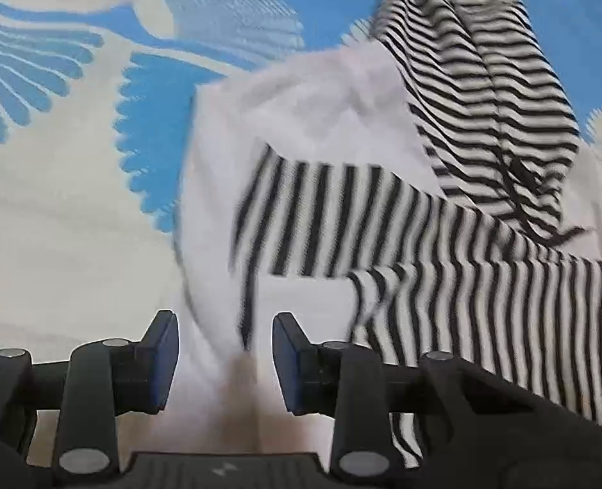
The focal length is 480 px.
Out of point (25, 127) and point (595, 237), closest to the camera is point (25, 127).
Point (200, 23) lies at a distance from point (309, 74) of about 9.1 centimetres.
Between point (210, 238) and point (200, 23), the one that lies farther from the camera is point (200, 23).
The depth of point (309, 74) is 31.1 centimetres.
